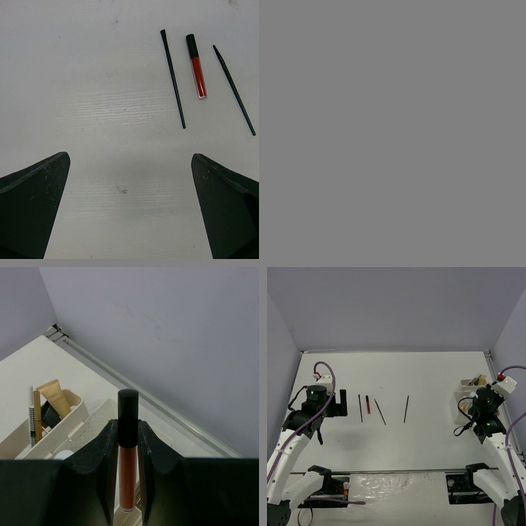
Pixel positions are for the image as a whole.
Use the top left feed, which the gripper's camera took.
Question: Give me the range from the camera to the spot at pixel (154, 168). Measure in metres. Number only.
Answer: 0.33

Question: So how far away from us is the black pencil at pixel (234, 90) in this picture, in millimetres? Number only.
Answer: 331

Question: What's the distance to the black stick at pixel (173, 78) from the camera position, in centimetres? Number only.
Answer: 33

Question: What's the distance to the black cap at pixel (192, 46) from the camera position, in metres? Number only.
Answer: 0.33

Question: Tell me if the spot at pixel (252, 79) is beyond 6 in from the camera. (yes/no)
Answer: Yes

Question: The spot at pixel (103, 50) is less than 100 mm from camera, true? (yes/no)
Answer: No

